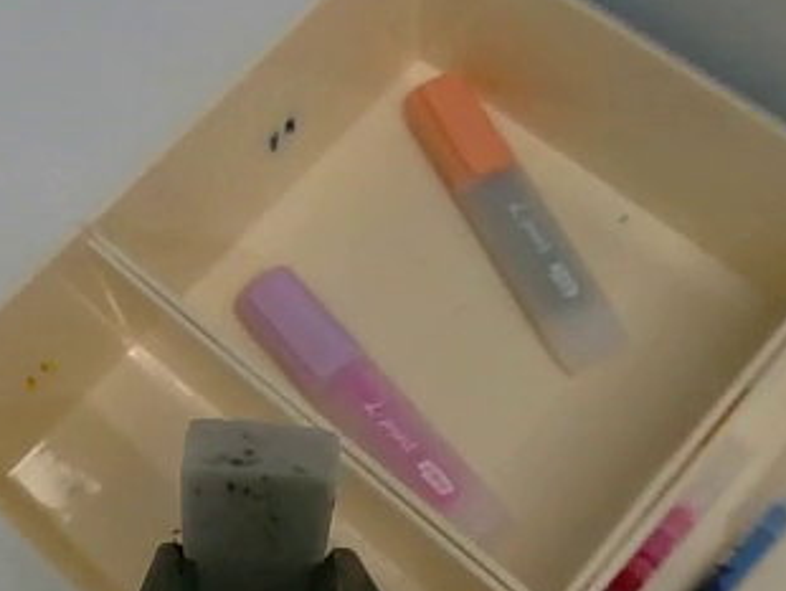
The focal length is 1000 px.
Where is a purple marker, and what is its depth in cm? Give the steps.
Position in the image: (310, 346)
Edges: (252, 282), (482, 538)
Size in pixels = √((482 − 252)² + (538 − 282)²) = 344 px
Actual size ≈ 11.2 cm
Depth = focal length × actual size ÷ size in pixels = 1000 × 11.2 ÷ 344 = 32.6 cm
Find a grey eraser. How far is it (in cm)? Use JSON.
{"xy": [254, 480], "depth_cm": 12.9}
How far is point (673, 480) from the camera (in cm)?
24.8
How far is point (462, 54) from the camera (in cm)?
34.6
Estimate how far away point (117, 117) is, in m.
0.377
